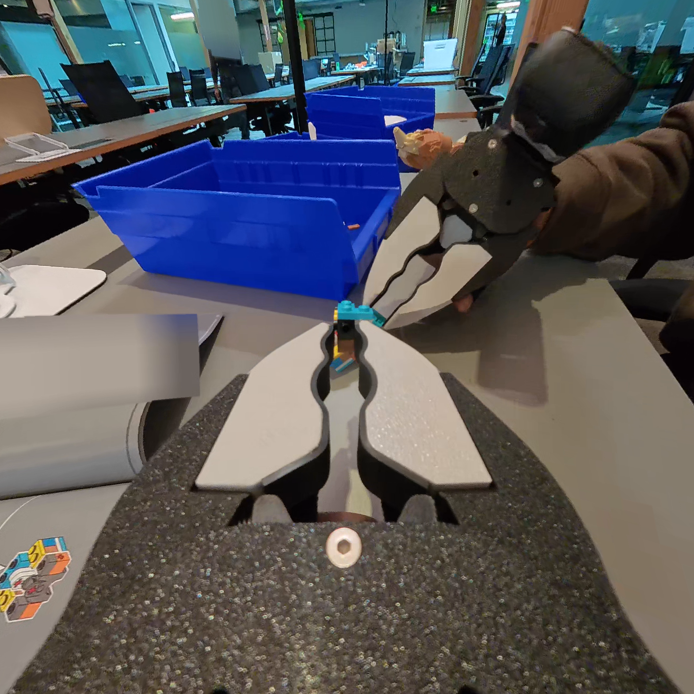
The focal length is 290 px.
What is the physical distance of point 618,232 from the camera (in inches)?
11.23

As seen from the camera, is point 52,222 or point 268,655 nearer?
point 268,655

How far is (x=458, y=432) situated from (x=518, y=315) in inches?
9.48

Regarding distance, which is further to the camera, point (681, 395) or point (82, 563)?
point (681, 395)

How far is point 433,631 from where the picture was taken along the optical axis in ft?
0.135

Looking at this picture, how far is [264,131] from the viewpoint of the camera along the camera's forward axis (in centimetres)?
385.0

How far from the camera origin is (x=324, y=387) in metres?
0.104

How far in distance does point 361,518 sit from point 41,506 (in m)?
0.168

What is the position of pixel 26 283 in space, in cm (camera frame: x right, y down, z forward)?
(-38.8, -7.7, 35.6)

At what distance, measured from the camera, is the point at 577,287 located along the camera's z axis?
0.970 feet

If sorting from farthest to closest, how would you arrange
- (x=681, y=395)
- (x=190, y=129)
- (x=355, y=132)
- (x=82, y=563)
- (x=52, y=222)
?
(x=190, y=129) > (x=52, y=222) > (x=355, y=132) > (x=681, y=395) > (x=82, y=563)

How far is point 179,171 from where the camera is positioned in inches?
15.59

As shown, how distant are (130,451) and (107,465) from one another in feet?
0.054

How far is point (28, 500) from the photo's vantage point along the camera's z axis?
0.524 ft

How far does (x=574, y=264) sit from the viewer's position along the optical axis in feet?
1.066

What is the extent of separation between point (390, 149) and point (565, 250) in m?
0.233

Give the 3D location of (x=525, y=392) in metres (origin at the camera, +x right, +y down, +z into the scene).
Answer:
(0.128, 0.033, 0.211)

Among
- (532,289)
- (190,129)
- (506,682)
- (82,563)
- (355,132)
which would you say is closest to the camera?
(506,682)

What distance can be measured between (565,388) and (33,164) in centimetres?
198.8

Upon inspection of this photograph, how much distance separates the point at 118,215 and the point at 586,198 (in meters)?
0.448

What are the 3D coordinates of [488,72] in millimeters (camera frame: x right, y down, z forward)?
(1687, -3274, 3504)

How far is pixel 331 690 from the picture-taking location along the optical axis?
37 millimetres
